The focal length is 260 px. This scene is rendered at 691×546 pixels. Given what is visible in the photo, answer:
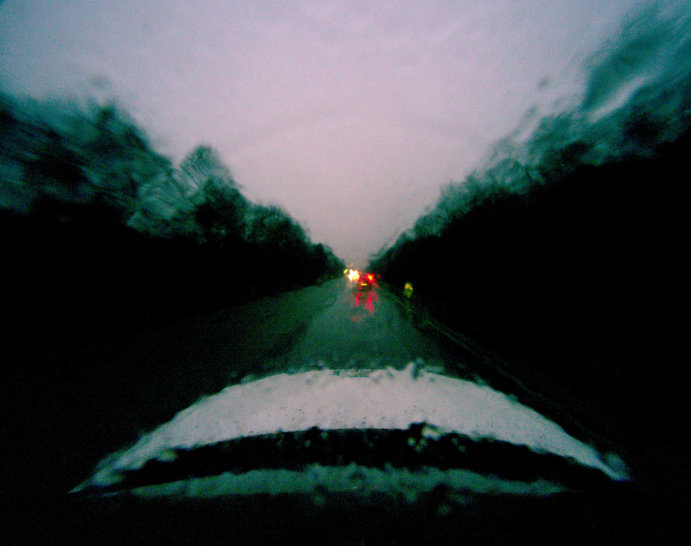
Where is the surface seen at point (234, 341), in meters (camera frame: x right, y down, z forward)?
(-2.64, 1.59, 5.92)

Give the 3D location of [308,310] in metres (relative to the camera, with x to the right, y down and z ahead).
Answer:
(-1.73, 1.56, 10.54)

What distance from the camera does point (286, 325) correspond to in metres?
7.42

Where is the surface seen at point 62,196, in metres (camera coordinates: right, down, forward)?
(-10.01, -2.59, 9.00)

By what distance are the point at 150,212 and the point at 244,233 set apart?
12.3 metres

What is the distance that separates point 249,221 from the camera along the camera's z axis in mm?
26263

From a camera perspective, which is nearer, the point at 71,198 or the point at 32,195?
the point at 32,195

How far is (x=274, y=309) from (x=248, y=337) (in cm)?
458

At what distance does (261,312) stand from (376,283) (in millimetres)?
14290

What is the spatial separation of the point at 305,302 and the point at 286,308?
173 cm

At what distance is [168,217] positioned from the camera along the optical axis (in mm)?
15359

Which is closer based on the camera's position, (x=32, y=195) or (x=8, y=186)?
(x=8, y=186)

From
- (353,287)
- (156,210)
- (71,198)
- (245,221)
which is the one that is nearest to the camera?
(71,198)

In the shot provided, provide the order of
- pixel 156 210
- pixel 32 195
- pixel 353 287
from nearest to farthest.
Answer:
pixel 32 195
pixel 156 210
pixel 353 287

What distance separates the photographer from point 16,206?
7840 millimetres

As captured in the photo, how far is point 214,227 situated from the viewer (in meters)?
21.5

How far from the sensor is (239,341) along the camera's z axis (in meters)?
5.92

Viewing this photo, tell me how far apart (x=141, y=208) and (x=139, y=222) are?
1432mm

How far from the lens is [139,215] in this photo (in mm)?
13460

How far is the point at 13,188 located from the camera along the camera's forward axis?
7251mm

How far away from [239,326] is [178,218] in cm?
1186

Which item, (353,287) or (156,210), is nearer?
(156,210)

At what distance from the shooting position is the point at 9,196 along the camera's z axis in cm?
717
